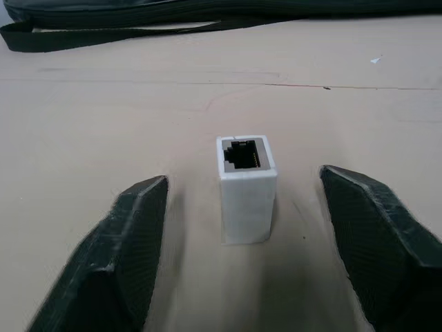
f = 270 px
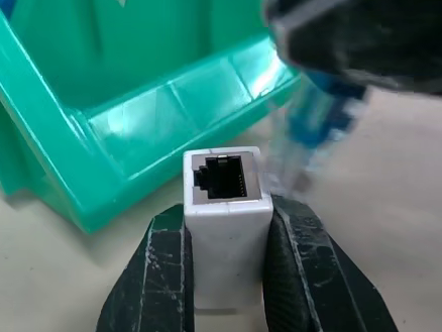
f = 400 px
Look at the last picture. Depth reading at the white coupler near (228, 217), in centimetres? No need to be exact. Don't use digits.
Eight centimetres
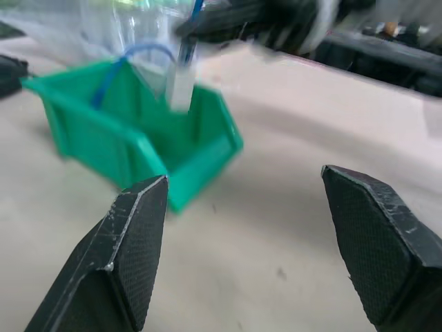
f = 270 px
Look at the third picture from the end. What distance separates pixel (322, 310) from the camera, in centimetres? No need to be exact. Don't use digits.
Eight centimetres
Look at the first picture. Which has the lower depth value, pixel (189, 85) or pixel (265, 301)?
Pixel (265, 301)
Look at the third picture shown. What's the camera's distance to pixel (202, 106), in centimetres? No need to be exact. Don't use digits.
Twenty-seven centimetres
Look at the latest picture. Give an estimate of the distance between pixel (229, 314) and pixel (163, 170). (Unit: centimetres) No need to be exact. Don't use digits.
Eleven centimetres
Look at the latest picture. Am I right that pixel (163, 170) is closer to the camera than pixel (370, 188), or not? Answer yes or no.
No
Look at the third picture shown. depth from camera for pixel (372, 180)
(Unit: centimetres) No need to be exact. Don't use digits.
Eight centimetres
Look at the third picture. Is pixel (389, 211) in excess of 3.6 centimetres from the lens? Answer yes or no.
Yes
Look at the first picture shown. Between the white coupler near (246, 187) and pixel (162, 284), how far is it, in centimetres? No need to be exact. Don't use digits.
Four centimetres
